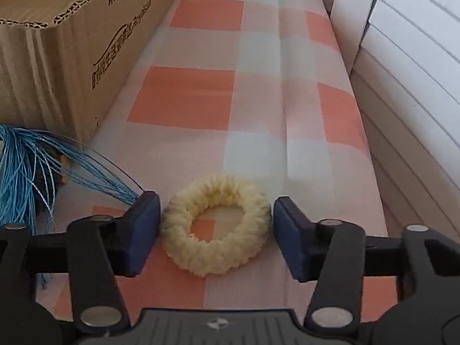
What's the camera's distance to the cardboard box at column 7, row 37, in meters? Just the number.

0.141

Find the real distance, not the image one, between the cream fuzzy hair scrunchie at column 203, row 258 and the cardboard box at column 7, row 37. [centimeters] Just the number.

11.7

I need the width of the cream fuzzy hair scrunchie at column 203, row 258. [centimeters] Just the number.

4.7

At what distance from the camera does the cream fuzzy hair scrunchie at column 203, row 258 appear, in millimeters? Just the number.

140

